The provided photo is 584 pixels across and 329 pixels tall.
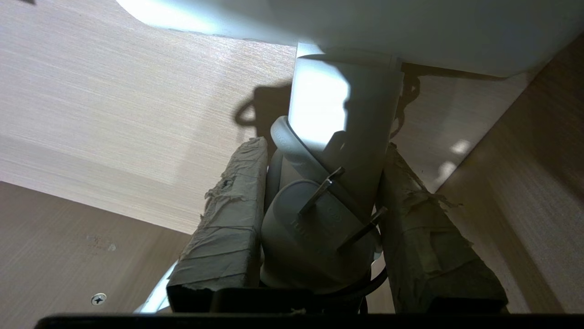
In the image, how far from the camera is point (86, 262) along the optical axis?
21.9 cm

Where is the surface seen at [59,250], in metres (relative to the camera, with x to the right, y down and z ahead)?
(-0.183, 0.065, 0.221)

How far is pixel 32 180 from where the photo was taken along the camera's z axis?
23.4 centimetres

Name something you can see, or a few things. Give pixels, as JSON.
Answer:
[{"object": "plug", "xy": [315, 228]}, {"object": "handle", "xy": [346, 114]}]

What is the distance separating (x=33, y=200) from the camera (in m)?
0.233

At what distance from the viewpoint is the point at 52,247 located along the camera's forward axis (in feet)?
0.727

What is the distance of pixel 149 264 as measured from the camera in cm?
23.4

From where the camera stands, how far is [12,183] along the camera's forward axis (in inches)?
9.25

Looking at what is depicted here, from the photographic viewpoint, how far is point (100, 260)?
222 mm

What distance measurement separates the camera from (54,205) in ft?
0.772
